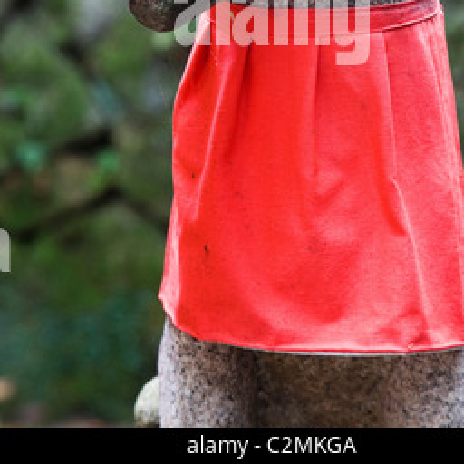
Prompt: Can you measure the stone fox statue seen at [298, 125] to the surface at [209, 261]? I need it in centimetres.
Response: Around 13 centimetres

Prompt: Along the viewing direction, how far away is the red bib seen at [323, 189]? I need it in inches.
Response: Around 50 inches

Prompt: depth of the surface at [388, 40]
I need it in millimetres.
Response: Around 1273 millimetres

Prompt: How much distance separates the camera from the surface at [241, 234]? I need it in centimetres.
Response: Around 128 centimetres

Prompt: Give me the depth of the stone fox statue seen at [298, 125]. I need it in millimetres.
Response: Around 1264 millimetres

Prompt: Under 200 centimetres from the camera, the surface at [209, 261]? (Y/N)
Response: Y

